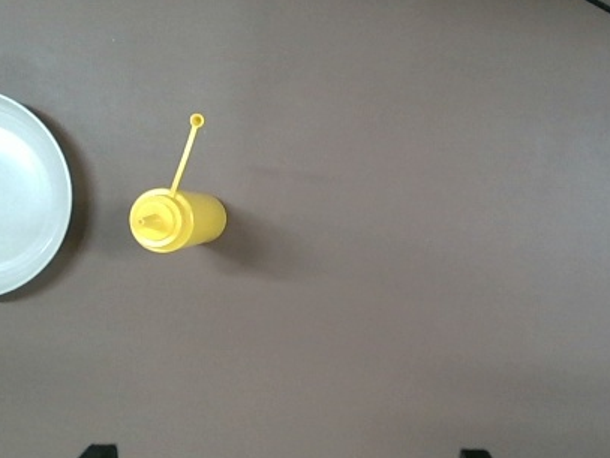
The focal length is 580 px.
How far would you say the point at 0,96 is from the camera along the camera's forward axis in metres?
0.55

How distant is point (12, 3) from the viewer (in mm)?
572

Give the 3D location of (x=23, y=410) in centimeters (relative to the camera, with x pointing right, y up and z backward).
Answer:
(-28.1, -18.2, -58.3)

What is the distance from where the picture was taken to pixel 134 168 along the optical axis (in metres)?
0.57

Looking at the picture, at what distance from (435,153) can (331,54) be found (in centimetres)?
13.7

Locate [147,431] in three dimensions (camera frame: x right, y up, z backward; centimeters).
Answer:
(-15.7, -20.3, -57.8)

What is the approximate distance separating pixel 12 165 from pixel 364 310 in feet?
1.20

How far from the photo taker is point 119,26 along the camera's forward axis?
0.57 meters

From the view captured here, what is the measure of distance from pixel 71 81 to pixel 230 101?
154 mm

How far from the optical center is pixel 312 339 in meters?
0.57

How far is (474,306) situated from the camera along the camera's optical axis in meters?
0.56

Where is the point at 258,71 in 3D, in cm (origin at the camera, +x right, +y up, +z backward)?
(-4.4, 15.1, -56.3)

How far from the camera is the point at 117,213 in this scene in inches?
22.55

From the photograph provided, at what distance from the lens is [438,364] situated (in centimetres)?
56.3

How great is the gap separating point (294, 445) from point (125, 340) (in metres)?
0.20

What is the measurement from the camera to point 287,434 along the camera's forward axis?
572 millimetres

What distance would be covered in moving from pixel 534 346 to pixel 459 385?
0.08m

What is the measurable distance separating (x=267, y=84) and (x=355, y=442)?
362 millimetres
